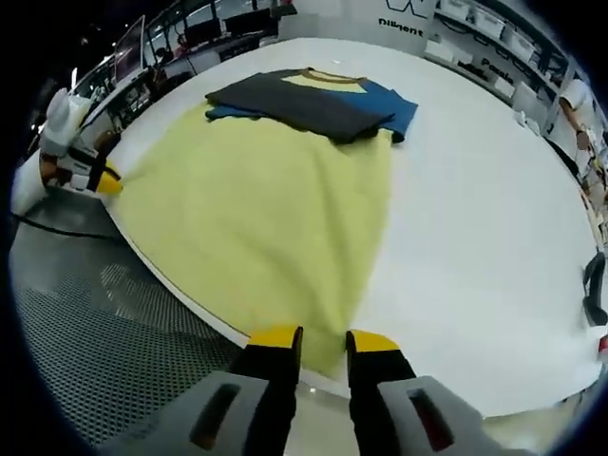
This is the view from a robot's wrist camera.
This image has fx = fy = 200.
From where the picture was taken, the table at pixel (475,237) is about 0.144 meters away.
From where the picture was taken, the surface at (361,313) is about 0.121 meters away.
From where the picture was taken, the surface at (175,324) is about 0.121 meters away.
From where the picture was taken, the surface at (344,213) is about 0.148 meters away.
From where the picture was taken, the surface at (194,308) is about 0.121 meters away.
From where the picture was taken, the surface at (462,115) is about 0.261 meters away.
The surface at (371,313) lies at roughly 0.121 meters from the camera.
